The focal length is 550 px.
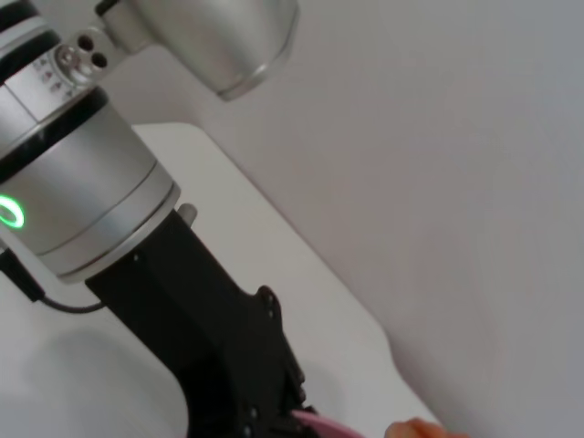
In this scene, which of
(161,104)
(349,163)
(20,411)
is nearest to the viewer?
(20,411)

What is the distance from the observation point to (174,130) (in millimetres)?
691

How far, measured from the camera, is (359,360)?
0.469m

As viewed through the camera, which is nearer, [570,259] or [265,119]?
[570,259]

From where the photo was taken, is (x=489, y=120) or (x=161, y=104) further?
(x=161, y=104)

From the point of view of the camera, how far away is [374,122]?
0.484m

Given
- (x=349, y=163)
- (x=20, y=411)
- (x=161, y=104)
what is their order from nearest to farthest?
1. (x=20, y=411)
2. (x=349, y=163)
3. (x=161, y=104)

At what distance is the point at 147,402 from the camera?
0.385 metres

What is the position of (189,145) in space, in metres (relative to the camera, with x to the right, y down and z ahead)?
(-0.132, -0.091, 0.669)

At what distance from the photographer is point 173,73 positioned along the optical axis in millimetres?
735

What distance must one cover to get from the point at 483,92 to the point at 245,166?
1.052 feet

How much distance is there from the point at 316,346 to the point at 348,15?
0.933ft

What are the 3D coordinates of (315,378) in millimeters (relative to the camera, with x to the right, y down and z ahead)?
(14, 126, 442)

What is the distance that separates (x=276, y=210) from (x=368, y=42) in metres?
0.218

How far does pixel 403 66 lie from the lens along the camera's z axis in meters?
0.448

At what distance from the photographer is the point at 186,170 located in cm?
62.7

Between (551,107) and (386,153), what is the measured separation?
14.7cm

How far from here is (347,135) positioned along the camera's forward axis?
1.679 ft

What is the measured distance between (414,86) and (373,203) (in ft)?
0.366

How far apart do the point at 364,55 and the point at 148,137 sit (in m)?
0.303

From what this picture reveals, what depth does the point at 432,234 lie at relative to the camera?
1.504 feet

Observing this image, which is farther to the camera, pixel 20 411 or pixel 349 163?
pixel 349 163

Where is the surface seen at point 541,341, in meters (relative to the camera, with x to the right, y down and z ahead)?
(0.174, 0.087, 0.399)
